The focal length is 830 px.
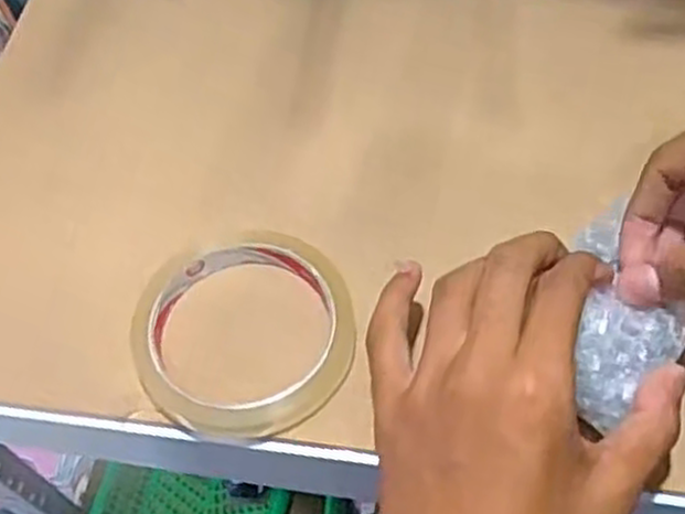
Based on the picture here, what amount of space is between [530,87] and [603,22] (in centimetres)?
6.1

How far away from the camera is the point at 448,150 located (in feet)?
1.388

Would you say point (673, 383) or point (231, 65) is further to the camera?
point (231, 65)

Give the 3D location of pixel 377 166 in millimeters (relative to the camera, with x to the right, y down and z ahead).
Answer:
(18, -46, 423)

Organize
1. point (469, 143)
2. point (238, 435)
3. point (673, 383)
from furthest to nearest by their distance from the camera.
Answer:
point (469, 143) → point (238, 435) → point (673, 383)

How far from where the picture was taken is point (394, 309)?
328 mm

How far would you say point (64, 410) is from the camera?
35.7cm

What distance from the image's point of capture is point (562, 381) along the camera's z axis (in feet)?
0.888

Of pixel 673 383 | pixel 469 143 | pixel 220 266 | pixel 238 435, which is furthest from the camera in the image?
pixel 469 143

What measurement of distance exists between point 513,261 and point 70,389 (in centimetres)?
19.6

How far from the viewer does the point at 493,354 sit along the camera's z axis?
27.8cm

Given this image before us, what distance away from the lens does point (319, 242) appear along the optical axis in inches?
15.76

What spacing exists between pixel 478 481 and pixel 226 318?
0.491ft

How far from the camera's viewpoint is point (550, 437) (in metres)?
0.263

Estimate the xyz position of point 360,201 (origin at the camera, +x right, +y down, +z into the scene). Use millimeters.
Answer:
(9, -28, 414)

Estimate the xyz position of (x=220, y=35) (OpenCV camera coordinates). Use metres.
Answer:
(-0.069, -0.125, 0.467)

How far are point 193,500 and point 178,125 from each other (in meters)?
0.320

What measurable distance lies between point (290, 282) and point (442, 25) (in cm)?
17.6

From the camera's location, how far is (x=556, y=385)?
0.268 metres

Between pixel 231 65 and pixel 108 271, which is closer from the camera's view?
pixel 108 271

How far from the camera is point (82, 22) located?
0.476 m

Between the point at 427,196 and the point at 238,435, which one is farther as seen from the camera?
the point at 427,196

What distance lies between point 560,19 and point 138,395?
298 millimetres
